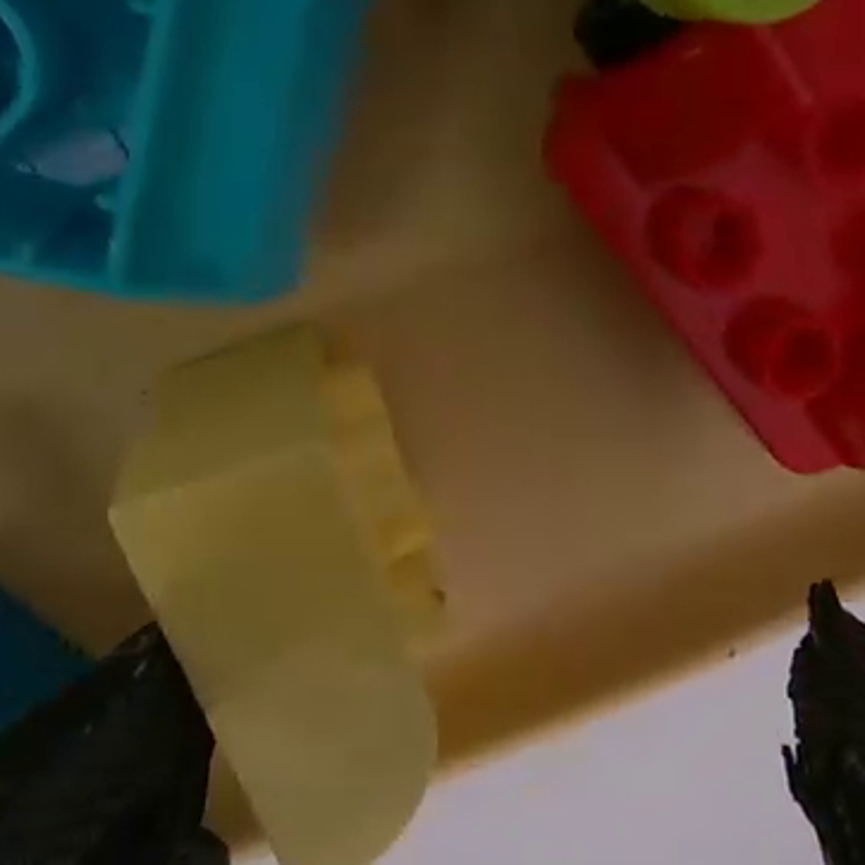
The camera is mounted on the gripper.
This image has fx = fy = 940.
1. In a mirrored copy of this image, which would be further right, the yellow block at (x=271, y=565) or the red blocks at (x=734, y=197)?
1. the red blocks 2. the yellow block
2
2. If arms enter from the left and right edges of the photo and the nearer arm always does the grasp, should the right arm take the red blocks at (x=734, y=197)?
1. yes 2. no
1
